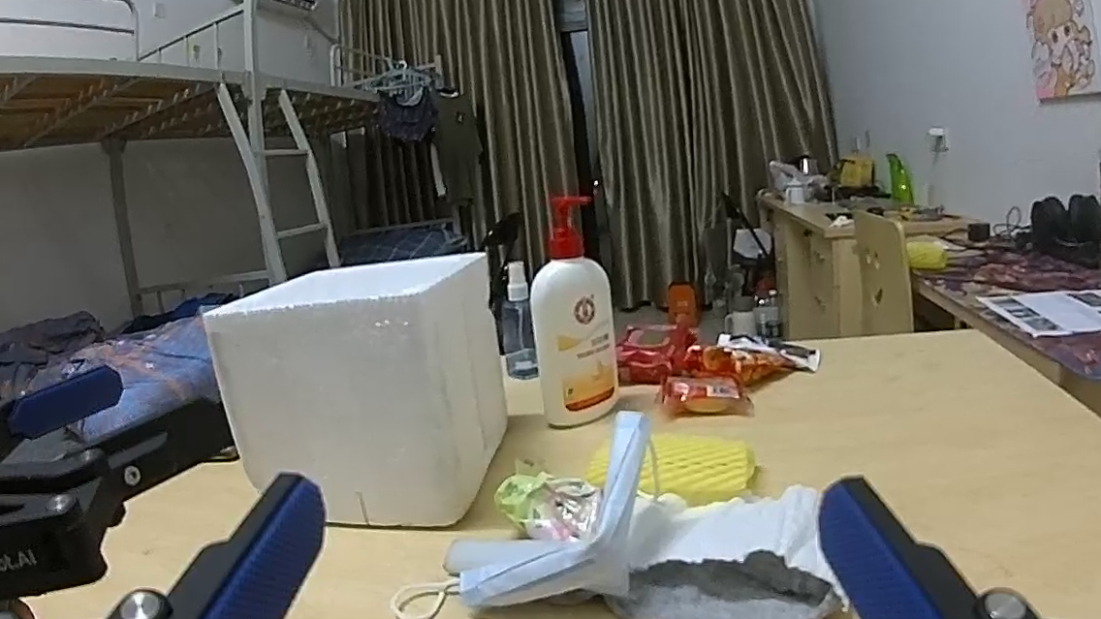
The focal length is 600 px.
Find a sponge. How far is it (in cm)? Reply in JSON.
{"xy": [689, 462], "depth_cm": 38.0}
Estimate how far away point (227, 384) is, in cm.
36.8
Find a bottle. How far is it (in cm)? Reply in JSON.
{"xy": [571, 342], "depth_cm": 50.9}
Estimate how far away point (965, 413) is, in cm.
43.1
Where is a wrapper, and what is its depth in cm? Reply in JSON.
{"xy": [526, 491], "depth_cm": 34.2}
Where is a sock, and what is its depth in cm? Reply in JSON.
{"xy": [749, 578], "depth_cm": 27.9}
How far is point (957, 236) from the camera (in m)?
1.254
